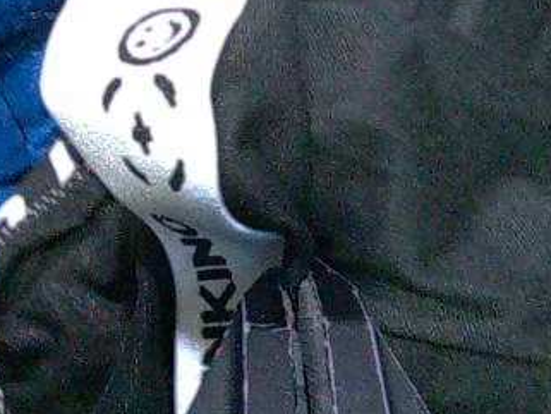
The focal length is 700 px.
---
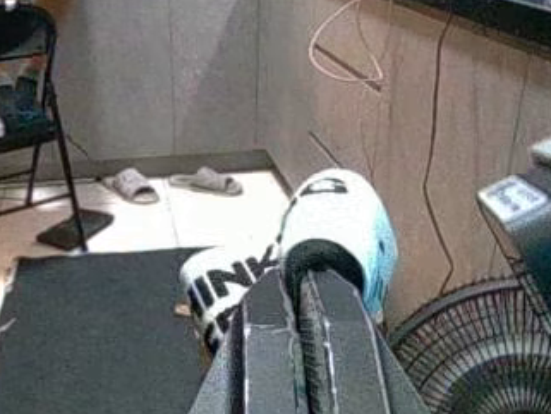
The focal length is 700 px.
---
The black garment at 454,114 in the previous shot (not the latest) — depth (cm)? 11.3 centimetres
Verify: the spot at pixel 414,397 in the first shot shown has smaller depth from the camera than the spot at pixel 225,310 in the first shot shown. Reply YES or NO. YES
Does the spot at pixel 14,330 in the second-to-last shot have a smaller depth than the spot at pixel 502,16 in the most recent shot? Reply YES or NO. YES
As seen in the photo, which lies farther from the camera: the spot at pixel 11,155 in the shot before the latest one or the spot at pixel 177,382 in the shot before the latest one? The spot at pixel 11,155 in the shot before the latest one
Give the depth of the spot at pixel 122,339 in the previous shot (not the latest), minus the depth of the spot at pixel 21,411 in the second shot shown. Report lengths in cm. -114.5 centimetres
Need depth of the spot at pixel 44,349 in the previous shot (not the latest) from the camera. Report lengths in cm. 12.4 centimetres
